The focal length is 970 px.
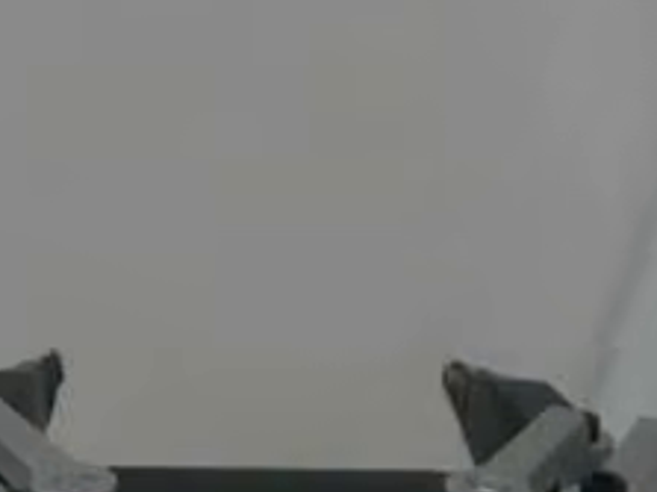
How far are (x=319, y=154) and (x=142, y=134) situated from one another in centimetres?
11.6

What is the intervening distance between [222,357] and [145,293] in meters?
0.066

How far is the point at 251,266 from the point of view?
24.99 inches

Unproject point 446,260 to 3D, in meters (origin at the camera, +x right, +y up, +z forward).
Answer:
(0.072, -0.008, 0.627)

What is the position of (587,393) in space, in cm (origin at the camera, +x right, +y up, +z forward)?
(15.9, -9.0, 63.9)

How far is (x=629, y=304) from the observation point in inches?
24.29

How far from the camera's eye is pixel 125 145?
2.040 feet

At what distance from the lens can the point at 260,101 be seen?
611mm

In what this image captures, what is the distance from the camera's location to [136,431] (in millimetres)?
664

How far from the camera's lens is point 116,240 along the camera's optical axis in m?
0.636

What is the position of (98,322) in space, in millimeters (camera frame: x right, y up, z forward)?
(-156, -51, 649)

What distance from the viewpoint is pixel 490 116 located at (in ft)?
1.987

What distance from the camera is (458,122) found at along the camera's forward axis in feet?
1.994

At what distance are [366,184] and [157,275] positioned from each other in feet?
0.493

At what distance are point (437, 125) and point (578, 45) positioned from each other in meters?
0.096

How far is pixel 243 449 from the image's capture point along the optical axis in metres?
0.662
